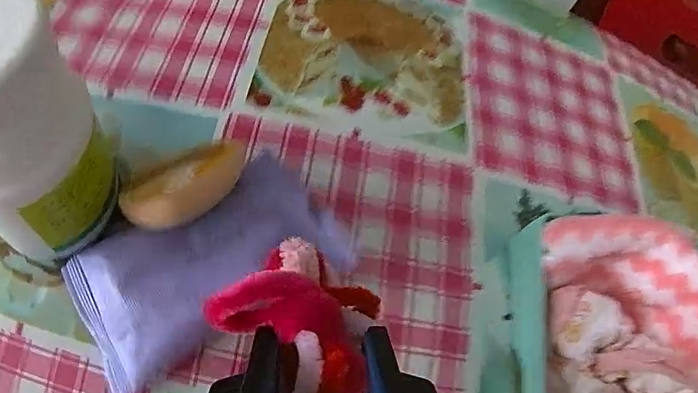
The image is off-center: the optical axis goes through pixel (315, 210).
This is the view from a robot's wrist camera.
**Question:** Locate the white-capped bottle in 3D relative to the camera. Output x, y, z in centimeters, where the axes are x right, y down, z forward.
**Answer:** (-8.0, -2.9, 9.9)

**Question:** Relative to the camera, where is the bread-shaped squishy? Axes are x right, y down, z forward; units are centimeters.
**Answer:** (-4.6, -1.3, 15.7)

